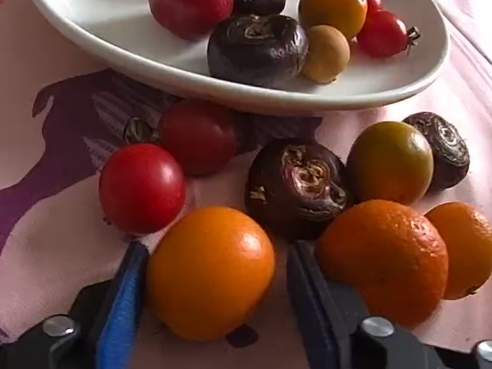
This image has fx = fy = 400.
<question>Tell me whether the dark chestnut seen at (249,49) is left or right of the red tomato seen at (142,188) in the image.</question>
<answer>right</answer>
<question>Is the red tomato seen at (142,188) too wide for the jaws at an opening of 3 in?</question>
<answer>no</answer>
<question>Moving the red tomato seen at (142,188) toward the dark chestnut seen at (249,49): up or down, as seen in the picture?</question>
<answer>up</answer>
